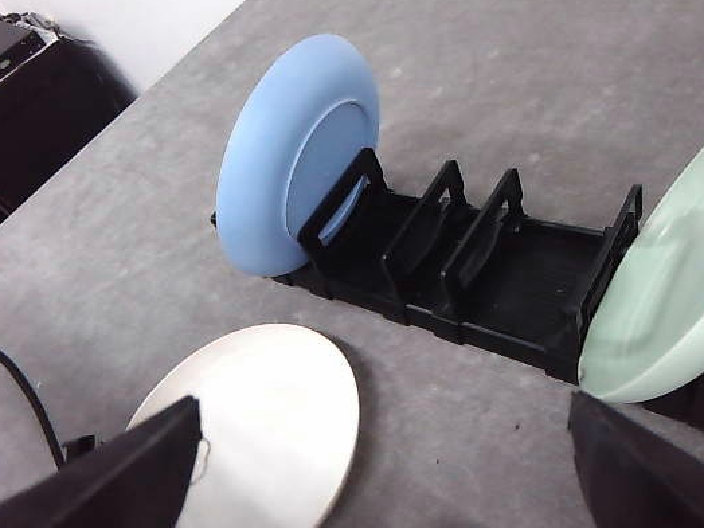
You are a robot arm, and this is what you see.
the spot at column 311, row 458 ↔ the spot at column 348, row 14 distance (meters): 0.665
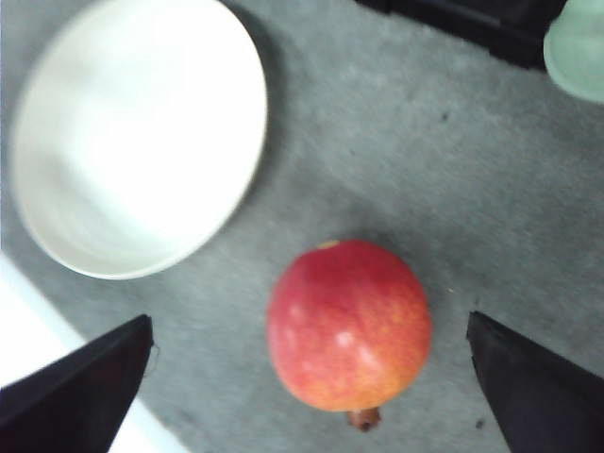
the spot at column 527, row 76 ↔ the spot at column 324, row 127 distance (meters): 0.117
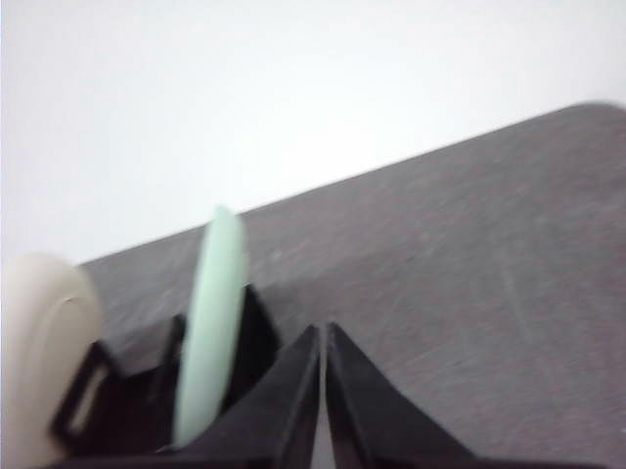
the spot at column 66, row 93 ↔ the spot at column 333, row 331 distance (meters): 0.732
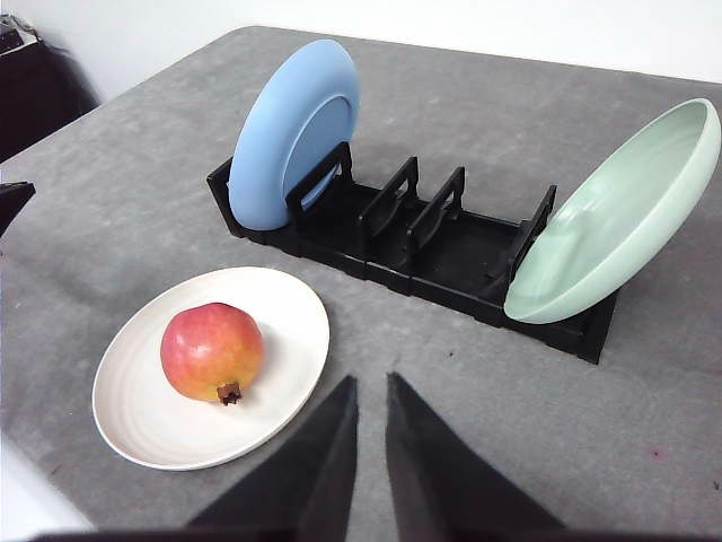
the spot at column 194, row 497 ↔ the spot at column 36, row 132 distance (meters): 1.666
